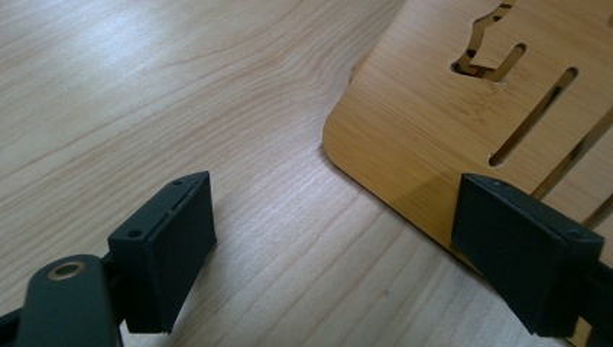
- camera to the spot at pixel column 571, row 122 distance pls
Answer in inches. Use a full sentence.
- As far as I can tell, the spot at pixel column 571, row 122 is 3.8 inches from the camera.
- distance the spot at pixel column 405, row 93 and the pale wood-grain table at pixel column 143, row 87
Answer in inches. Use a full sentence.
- The straight-line distance between the spot at pixel column 405, row 93 and the pale wood-grain table at pixel column 143, row 87 is 4.1 inches.
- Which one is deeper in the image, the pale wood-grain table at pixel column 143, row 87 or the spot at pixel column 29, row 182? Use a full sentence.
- In terms of distance to the camera, between the spot at pixel column 29, row 182 and the pale wood-grain table at pixel column 143, row 87 the larger belongs to the pale wood-grain table at pixel column 143, row 87.
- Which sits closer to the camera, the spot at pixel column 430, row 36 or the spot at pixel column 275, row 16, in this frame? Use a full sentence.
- Out of the spot at pixel column 430, row 36 and the spot at pixel column 275, row 16, closest to the camera is the spot at pixel column 430, row 36.
